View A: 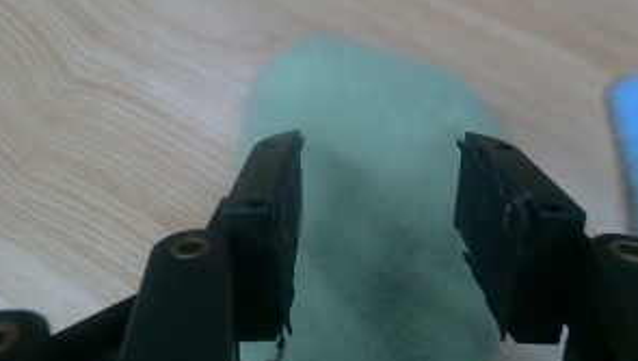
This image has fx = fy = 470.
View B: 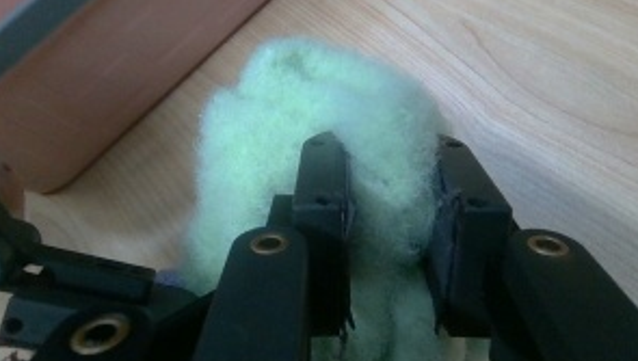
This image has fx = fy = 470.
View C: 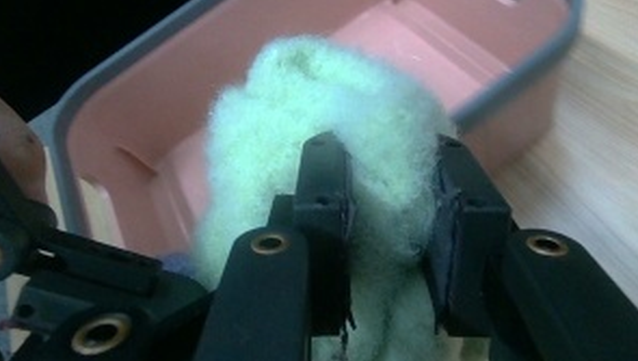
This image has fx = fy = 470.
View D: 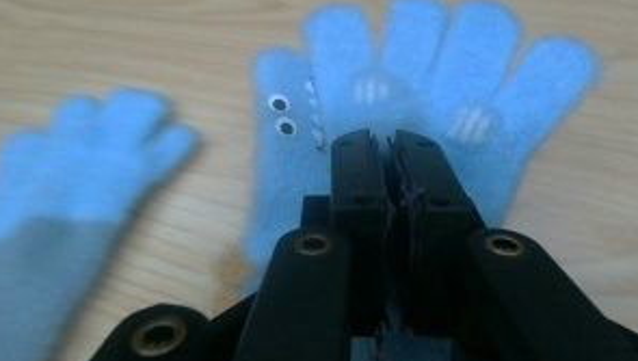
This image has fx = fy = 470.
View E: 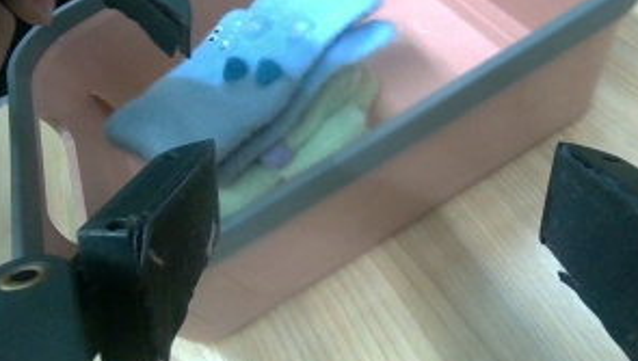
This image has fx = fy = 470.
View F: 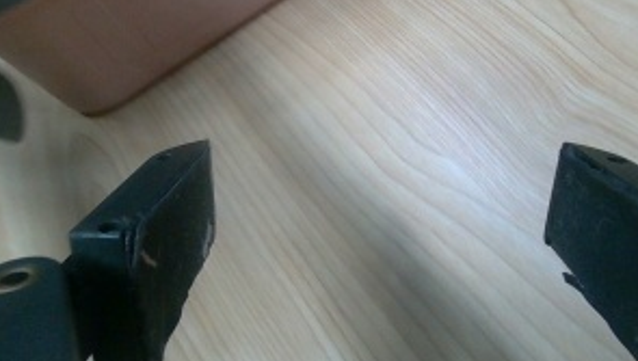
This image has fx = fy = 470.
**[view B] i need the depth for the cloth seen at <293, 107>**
The camera sees the cloth seen at <293, 107> at a depth of 9.3 centimetres.

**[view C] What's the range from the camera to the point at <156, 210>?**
Measured from the camera, the point at <156, 210> is 33.7 centimetres away.

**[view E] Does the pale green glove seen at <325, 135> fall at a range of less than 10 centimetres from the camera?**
no

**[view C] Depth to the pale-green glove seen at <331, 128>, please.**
The pale-green glove seen at <331, 128> sits 9.2 centimetres from the camera.

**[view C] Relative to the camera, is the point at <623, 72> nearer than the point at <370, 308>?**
no

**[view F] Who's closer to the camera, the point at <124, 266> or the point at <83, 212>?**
Between the point at <124, 266> and the point at <83, 212>, the one closer to the camera is the point at <124, 266>.

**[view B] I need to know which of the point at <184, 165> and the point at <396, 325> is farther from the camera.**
Ranking the point at <184, 165> and the point at <396, 325> by depth, the farther comes out as the point at <184, 165>.

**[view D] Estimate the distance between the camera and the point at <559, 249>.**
From the lens, the point at <559, 249> is about 18.2 centimetres away.

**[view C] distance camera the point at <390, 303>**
The image puts the point at <390, 303> at a depth of 8.9 centimetres.

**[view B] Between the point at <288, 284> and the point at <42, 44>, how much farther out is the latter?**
Relative to the point at <288, 284>, the point at <42, 44> is further back by 13.3 centimetres.

